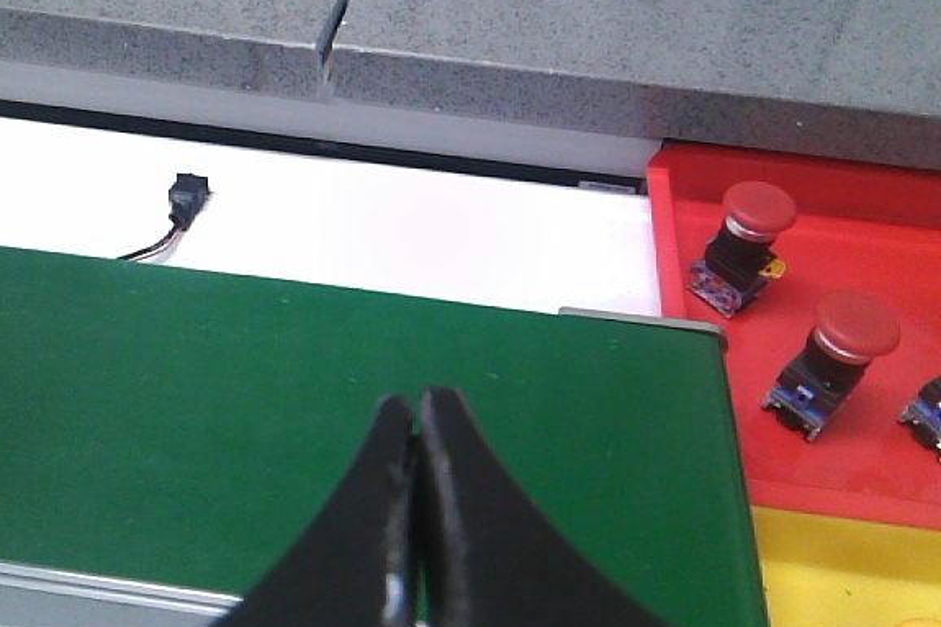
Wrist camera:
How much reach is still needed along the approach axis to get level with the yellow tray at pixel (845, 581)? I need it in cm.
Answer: 19.3 cm forward.
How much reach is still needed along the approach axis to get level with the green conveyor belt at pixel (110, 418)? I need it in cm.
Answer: 19.0 cm forward.
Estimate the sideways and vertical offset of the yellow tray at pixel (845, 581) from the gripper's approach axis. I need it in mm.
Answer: It's 191 mm right and 204 mm down.
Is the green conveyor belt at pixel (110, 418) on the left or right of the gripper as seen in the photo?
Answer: Left for the green conveyor belt at pixel (110, 418).
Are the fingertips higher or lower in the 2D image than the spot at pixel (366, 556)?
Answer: In the 2D image, the fingertips appear higher than the spot at pixel (366, 556).
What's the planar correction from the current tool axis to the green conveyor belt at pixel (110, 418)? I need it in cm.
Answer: Shift 13.0 cm left and 11.8 cm down.
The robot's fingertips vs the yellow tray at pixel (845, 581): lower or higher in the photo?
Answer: In the photo, the robot's fingertips appear higher than the yellow tray at pixel (845, 581).
